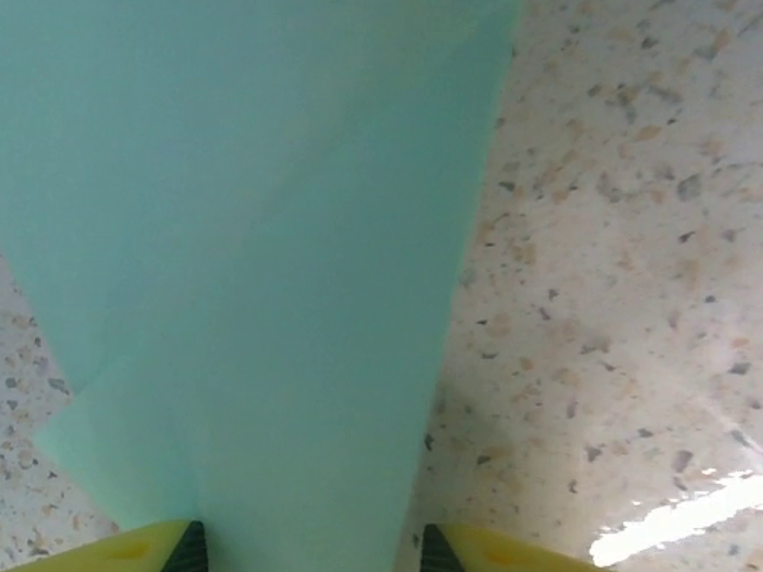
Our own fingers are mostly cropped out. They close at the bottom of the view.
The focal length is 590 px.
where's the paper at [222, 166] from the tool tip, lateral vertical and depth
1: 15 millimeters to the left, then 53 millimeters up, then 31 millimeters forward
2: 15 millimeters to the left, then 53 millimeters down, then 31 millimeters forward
1: 15 millimeters to the left, then 53 millimeters up, then 31 millimeters forward
